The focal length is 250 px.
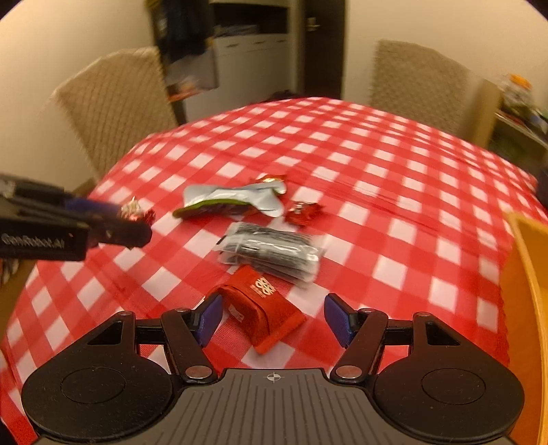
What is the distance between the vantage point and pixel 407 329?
8.0 centimetres

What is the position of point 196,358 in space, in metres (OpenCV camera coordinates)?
(-0.021, 0.033, 0.062)

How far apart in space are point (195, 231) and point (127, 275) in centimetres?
7.9

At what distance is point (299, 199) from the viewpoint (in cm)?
27.1

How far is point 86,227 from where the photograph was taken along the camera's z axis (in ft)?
0.332

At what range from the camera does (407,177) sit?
1.001 ft

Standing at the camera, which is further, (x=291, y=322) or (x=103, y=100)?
(x=103, y=100)

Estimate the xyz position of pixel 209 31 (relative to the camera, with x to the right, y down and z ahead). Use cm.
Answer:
(-53.1, -170.7, 157.2)

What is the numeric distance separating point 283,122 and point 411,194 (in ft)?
0.880

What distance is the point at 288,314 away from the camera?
6.42 inches

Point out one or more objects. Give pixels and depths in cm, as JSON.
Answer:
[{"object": "red snack packet", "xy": [262, 308], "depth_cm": 15.6}]

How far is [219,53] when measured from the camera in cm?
174.6

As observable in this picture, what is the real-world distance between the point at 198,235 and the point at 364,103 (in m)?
1.315

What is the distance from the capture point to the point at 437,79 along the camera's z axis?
2.424 feet

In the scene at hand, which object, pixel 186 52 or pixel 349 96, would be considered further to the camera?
pixel 186 52

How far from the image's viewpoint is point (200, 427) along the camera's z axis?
0.126 ft

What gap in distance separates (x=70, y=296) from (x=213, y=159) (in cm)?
25.1
